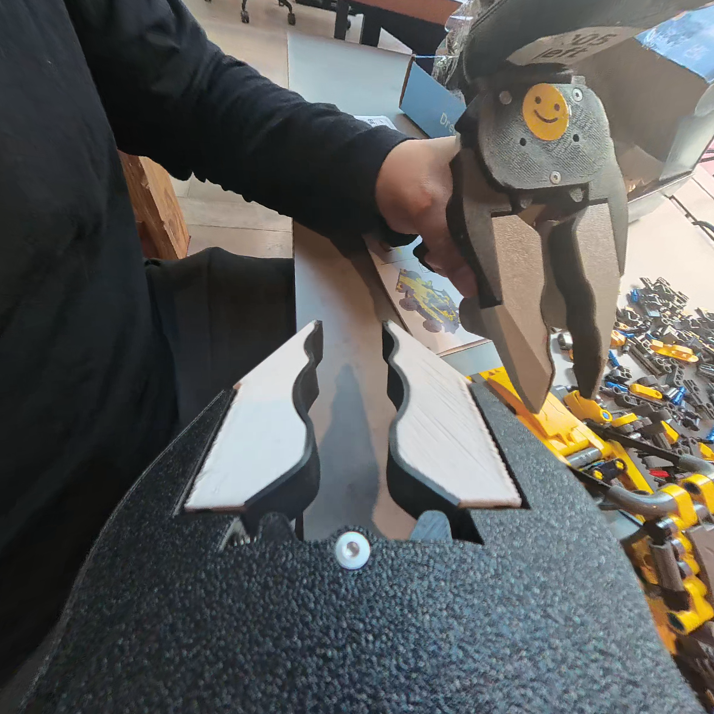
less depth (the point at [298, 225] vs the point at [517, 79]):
point at [517, 79]
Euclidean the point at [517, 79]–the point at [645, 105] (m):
0.281
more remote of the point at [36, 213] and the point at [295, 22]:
point at [295, 22]
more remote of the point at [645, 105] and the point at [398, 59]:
point at [398, 59]
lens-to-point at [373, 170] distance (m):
0.217
